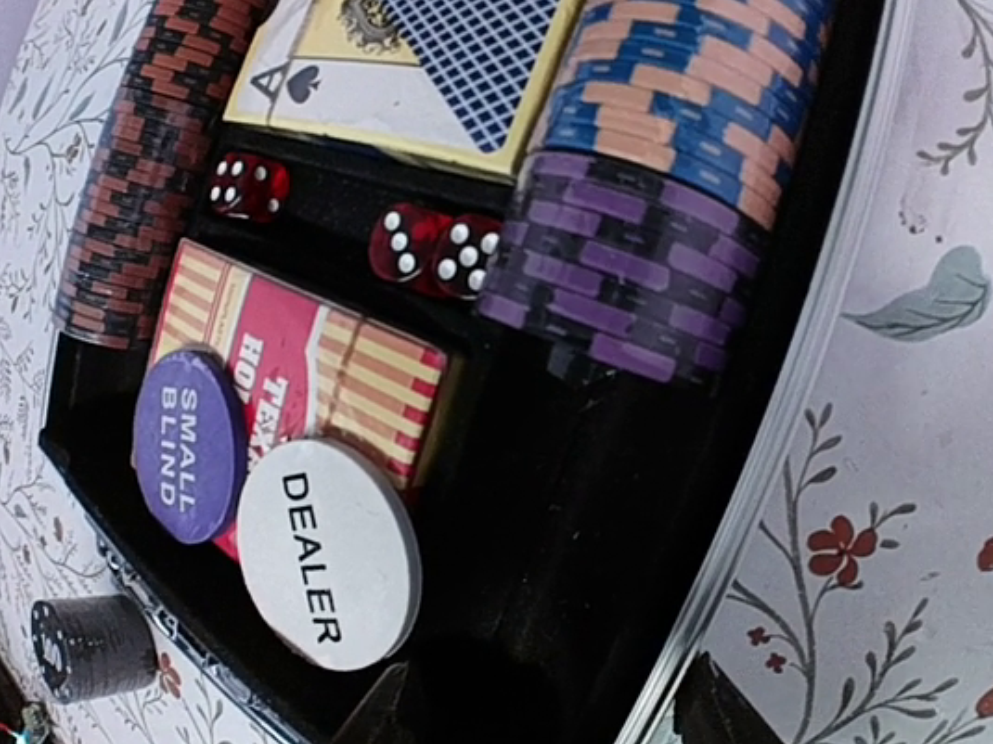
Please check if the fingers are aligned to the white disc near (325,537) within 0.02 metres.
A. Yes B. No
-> B.
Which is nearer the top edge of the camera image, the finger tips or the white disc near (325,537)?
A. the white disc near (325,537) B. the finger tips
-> A.
